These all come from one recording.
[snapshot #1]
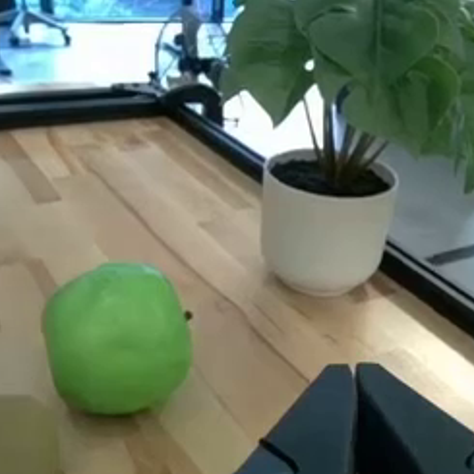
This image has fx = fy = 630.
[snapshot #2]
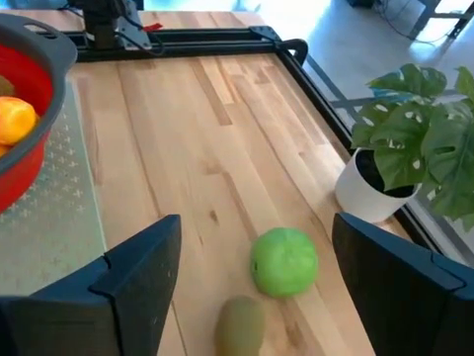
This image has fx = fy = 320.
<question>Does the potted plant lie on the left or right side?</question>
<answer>right</answer>
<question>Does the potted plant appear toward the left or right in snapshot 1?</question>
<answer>right</answer>
